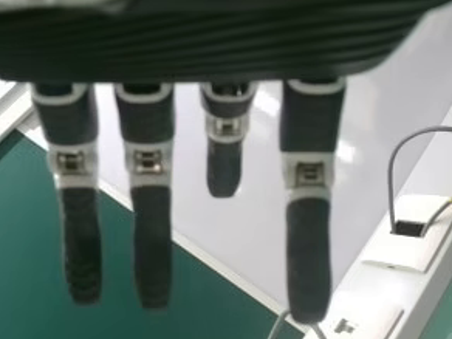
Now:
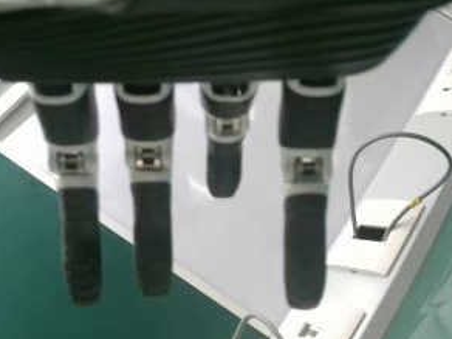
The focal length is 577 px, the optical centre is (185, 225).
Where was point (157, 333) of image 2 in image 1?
[189, 326]
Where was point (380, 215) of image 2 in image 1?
[418, 211]
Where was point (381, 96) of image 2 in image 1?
[416, 91]
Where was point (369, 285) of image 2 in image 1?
[406, 282]
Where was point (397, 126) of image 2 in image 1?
[435, 120]
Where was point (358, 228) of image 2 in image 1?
[396, 223]
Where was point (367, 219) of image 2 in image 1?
[405, 214]
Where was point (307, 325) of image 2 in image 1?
[343, 321]
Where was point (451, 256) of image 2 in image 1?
out of view
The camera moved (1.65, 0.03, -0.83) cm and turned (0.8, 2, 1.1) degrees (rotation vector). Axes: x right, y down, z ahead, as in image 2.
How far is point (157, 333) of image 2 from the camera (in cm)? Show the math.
Same point in image 1: (189, 326)
Lens distortion: small
Without the rotation = (189, 326) rotated by (-0.8, -2, -1.1) degrees = (171, 334)
Parallax in x = 171 - 157 = 14 px
Pixels from centre = 171 - 185 = -14 px
Depth = (focal length · move right - pixels from centre · move ahead) / parallax = (577 · 1.65 - (-14) · (-0.83)) / 14 = (952.05 - 11.62) / 14 = 940.43 / 14 = 67.2 cm
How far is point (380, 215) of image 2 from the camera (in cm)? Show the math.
Same point in image 1: (418, 211)
Lens distortion: too large to triangulate
Depth by eye ≈ 64.4 cm
